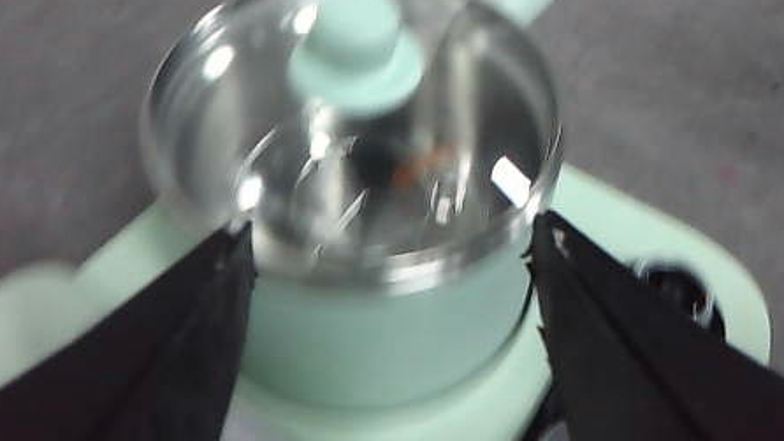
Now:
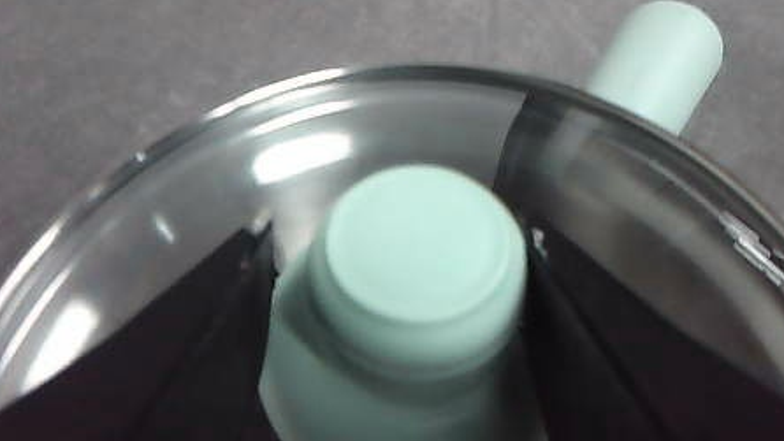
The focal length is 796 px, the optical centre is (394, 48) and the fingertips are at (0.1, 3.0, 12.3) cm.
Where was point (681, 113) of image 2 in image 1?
[529, 13]
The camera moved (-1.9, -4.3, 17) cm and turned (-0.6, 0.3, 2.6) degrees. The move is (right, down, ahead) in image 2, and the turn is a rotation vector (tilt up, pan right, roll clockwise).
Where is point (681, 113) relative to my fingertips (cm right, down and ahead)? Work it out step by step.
In image 1: (529, 13)
Lens distortion: small
Without the rotation = (529, 13) rotated by (0.6, -0.3, -2.6) degrees = (523, -1)
Shift in x = 523 - 681 = -158 px
Pixels from centre = 523 - 394 = 129 px
Depth = (focal length · move right - pixels from centre · move ahead) / shift = (796 · (-1.9) - 129 · 17) / (-158) = (-1512.4 - 2193) / (-158) = -3705.4 / (-158) = 23.5 cm
Right of the camera = (x - centre x) · depth / focal length = (681 - 394) · 23.5 / 796 = 8.5 cm
Down from the camera = (y - centre y) · depth / focal length = (113 - 48) · 23.5 / 796 = 1.9 cm
Offset = (right, down, depth) - fingertips = (8.5, 1.9, 23.5) - (0.1, 3.0, 12.3) = (8.4, -1.1, 11.2) cm
Between the fingers? no
